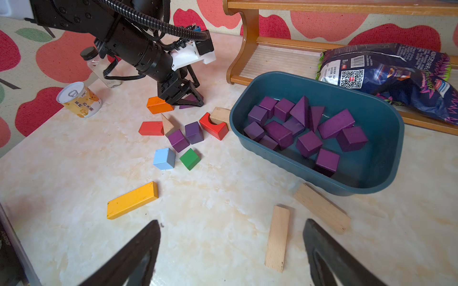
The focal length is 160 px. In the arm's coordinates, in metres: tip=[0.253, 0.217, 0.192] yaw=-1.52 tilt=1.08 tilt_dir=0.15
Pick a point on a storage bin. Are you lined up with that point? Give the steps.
Storage bin: pixel (386, 158)
Spot straight below the gripper: (251, 246)
Gap right in the image ≈ 0.196 m
Gap up in the image ≈ 0.094 m
Image right, in the arm's axes = (cos(yaw), sin(yaw)) = (cos(-1.52), sin(-1.52)) = (0.051, -0.999)
Image up, in the arm's axes = (-sin(yaw), cos(yaw)) = (0.999, 0.051)
Move = gap right · image right + gap up · image up = 0.196 · (0.051, -0.999) + 0.094 · (0.999, 0.051) = (0.104, -0.191) m
Goal = tip + move = (0.253, 0.217) + (0.104, -0.191) = (0.357, 0.026) m
Distance to move = √(0.104² + (-0.191)²) = 0.217 m
Lined up (within 0.02 m)? 0.217 ≥ 0.02, so no
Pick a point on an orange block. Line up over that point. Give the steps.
Orange block: pixel (158, 104)
Spot straight below the gripper: (251, 246)
Gap right in the image ≈ -0.210 m
Gap up in the image ≈ 0.275 m
Image right, in the arm's axes = (cos(yaw), sin(yaw)) = (cos(-1.52), sin(-1.52)) = (0.051, -0.999)
Image up, in the arm's axes = (-sin(yaw), cos(yaw)) = (0.999, 0.051)
Move = gap right · image right + gap up · image up = -0.210 · (0.051, -0.999) + 0.275 · (0.999, 0.051) = (0.264, 0.224) m
Goal = tip + move = (0.253, 0.217) + (0.264, 0.224) = (0.517, 0.441) m
Distance to move = √(0.264² + 0.224²) = 0.346 m
Lined up already (within 0.02 m)? 0.346 ≥ 0.02, so no
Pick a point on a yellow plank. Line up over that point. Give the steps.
Yellow plank: pixel (132, 200)
Spot straight below the gripper: (251, 246)
Gap right in the image ≈ -0.213 m
Gap up in the image ≈ 0.066 m
Image right, in the arm's axes = (cos(yaw), sin(yaw)) = (cos(-1.52), sin(-1.52)) = (0.051, -0.999)
Image up, in the arm's axes = (-sin(yaw), cos(yaw)) = (0.999, 0.051)
Move = gap right · image right + gap up · image up = -0.213 · (0.051, -0.999) + 0.066 · (0.999, 0.051) = (0.055, 0.216) m
Goal = tip + move = (0.253, 0.217) + (0.055, 0.216) = (0.308, 0.433) m
Distance to move = √(0.055² + 0.216²) = 0.223 m
Lined up already (within 0.02 m)? 0.223 ≥ 0.02, so no
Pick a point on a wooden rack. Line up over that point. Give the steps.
Wooden rack: pixel (248, 50)
Spot straight below the gripper: (251, 246)
Gap right in the image ≈ 0.022 m
Gap up in the image ≈ 0.426 m
Image right, in the arm's axes = (cos(yaw), sin(yaw)) = (cos(-1.52), sin(-1.52)) = (0.051, -0.999)
Image up, in the arm's axes = (-sin(yaw), cos(yaw)) = (0.999, 0.051)
Move = gap right · image right + gap up · image up = 0.022 · (0.051, -0.999) + 0.426 · (0.999, 0.051) = (0.427, 0.000) m
Goal = tip + move = (0.253, 0.217) + (0.427, 0.000) = (0.680, 0.217) m
Distance to move = √(0.427² + 0.000²) = 0.427 m
Lined up already (within 0.02 m)? 0.427 ≥ 0.02, so no
